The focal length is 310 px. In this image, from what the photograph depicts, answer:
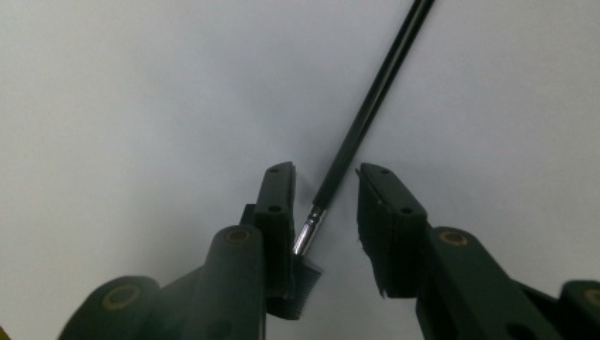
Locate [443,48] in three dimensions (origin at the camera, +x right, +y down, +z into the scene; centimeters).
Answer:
(4.7, -4.0, 10.0)

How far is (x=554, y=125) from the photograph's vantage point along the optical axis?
98 millimetres

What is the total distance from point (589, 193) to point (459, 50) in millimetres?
63

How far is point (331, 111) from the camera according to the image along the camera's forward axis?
0.110m

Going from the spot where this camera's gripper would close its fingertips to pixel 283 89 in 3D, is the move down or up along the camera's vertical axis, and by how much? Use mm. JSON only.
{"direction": "up", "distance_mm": 35}

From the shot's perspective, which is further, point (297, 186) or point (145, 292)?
point (297, 186)

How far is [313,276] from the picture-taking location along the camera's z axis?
12.0 cm

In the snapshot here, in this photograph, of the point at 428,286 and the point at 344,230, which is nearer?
the point at 428,286

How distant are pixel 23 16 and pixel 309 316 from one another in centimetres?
17.0

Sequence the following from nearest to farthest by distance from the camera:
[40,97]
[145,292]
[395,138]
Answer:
[145,292] < [395,138] < [40,97]

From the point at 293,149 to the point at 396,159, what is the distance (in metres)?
0.037

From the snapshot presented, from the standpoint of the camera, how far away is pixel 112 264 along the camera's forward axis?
139 mm

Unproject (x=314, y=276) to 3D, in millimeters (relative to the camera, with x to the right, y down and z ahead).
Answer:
(6, 42, 120)

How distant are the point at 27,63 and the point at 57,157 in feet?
0.134

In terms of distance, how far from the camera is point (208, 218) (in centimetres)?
12.6

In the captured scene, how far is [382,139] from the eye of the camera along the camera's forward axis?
0.109 metres

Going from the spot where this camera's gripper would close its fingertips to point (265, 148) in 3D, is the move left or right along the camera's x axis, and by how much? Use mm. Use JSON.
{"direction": "left", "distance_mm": 22}

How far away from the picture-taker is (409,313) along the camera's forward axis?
0.118 m

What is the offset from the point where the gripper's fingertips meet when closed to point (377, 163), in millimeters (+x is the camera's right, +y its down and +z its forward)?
(19, -9, -2)

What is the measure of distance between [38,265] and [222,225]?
99mm

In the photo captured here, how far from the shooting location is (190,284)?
0.213ft

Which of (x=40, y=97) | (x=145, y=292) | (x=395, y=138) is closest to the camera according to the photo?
(x=145, y=292)

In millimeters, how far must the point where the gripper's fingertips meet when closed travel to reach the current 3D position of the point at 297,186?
11

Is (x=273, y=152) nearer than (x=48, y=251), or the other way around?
(x=273, y=152)

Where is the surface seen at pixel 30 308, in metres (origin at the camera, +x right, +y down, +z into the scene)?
(-0.133, 0.069, 0.151)

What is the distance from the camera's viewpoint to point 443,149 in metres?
0.106
